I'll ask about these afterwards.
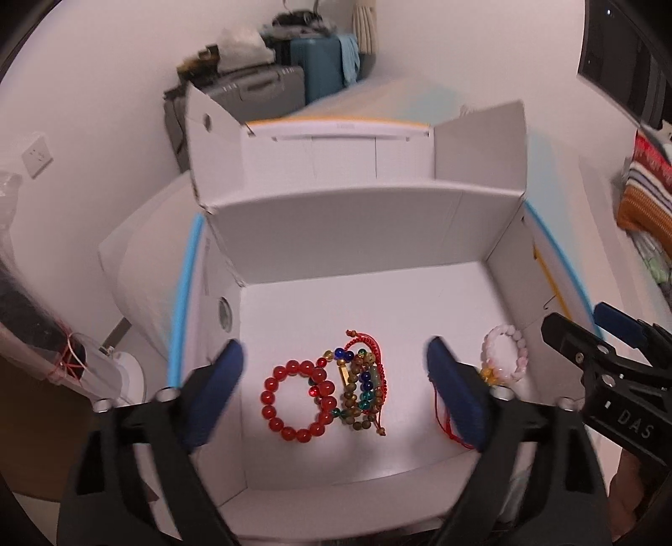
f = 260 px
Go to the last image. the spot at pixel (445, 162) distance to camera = 38.6 cm
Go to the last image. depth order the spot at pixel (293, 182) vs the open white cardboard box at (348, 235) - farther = the spot at pixel (293, 182)
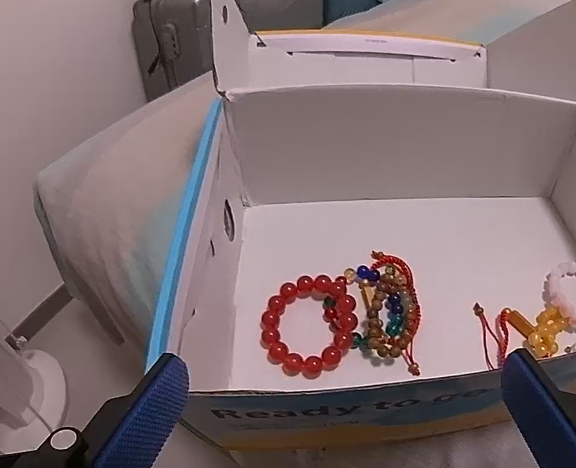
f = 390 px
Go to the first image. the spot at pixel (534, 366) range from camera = 22.2 cm
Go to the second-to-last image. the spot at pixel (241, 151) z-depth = 36.7 cm
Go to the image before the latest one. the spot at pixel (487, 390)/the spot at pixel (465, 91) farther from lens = the spot at pixel (465, 91)
